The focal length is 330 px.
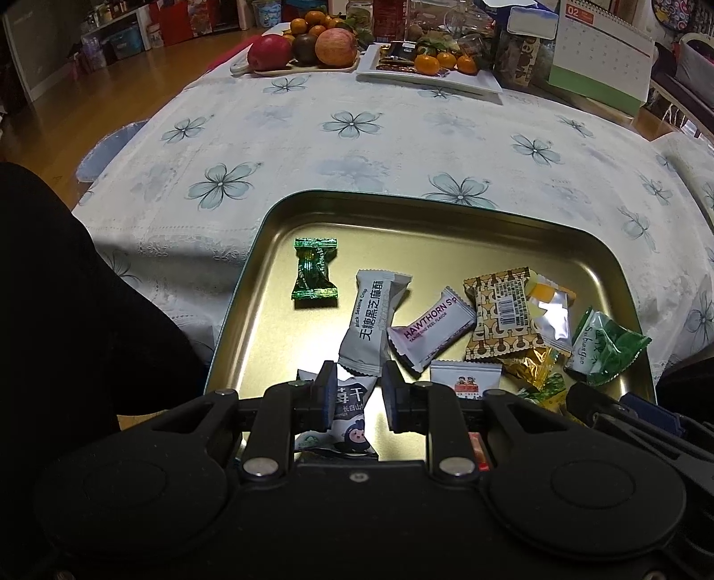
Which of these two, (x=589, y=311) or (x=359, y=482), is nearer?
(x=359, y=482)

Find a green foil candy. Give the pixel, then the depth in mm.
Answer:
[315,273], 238 mm

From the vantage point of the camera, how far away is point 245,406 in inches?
3.75

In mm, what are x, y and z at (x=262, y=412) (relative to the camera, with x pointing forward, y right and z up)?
(83, -27, -33)

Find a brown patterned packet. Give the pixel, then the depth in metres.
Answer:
[502,312], 0.208 metres

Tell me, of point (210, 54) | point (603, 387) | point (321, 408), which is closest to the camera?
point (321, 408)

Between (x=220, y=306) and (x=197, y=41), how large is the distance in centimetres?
276.3

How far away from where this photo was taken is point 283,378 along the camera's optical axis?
0.210 m

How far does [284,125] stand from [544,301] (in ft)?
1.205

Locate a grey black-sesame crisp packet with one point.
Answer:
(373, 321)

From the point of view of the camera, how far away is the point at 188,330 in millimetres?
279

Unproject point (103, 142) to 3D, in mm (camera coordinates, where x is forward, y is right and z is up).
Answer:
(494, -545, 315)

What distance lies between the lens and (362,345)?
20.6 cm

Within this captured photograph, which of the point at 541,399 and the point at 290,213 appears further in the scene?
the point at 290,213

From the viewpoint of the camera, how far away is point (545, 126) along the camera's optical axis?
0.429 meters

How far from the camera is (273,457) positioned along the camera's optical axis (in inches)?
2.51

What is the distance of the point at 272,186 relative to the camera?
1.052 ft

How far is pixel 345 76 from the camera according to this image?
0.482 m

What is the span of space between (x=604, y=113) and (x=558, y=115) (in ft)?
0.509

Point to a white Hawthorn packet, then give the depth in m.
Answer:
(431,328), 0.217 m

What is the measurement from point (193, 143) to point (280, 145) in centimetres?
13.0
